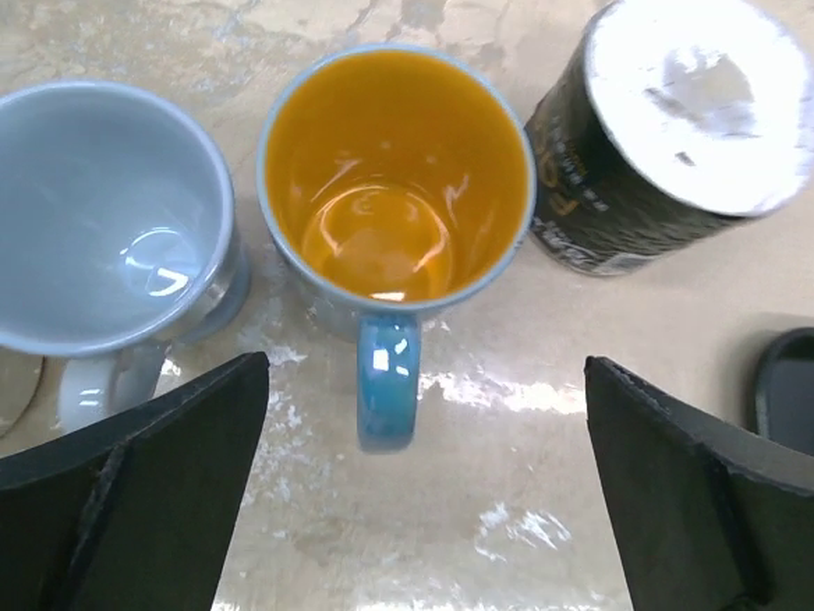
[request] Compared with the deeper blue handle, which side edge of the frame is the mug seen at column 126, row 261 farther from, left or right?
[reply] Right
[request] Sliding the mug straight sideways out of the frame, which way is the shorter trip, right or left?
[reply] Left
